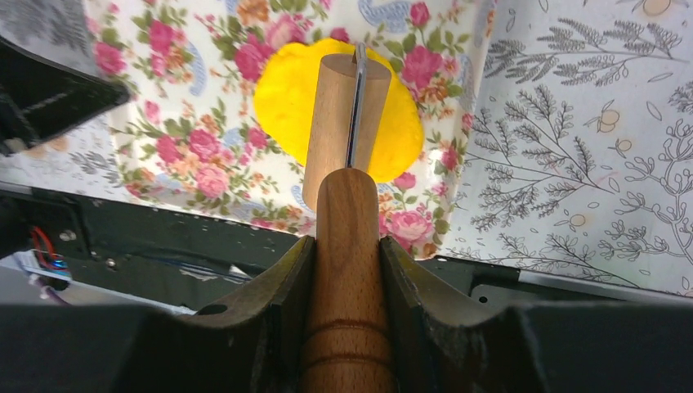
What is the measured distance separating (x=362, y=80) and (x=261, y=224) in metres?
0.172

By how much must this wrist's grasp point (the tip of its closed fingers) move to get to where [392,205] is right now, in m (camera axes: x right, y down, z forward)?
(0.034, -0.014, 0.125)

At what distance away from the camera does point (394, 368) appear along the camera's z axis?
0.334 feet

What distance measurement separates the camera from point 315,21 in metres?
0.237

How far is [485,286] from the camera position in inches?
10.59

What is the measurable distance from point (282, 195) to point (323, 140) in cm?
11.1

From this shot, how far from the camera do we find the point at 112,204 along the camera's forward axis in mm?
370

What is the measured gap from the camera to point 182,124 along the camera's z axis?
0.301 metres

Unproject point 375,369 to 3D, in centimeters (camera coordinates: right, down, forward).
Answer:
(0.7, 4.5, 9.3)

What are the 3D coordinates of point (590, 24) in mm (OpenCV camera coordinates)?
(136, -99, 198)

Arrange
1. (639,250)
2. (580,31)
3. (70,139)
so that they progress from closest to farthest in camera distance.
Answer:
1. (580,31)
2. (639,250)
3. (70,139)

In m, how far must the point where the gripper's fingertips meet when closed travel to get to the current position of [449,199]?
0.122

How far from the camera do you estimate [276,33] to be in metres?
0.247

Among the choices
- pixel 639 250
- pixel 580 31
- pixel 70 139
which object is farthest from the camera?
pixel 70 139

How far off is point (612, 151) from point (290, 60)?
0.218m

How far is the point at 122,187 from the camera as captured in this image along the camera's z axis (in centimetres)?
35.6

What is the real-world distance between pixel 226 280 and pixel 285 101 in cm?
19.9

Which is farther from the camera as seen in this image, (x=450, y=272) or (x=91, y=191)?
(x=91, y=191)

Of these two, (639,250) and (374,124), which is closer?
(374,124)

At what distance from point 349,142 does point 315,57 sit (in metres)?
0.087

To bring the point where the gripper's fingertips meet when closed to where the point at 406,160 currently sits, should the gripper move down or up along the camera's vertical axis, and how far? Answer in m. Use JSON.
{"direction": "up", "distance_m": 0.046}

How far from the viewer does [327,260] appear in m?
0.122

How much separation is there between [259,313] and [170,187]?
0.307 meters

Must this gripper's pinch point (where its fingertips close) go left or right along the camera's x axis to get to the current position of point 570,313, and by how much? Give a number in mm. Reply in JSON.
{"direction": "right", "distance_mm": 22}

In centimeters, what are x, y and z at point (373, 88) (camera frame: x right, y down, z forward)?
(1.2, -5.9, 18.6)

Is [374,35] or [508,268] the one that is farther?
[508,268]

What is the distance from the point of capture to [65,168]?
14.55 inches
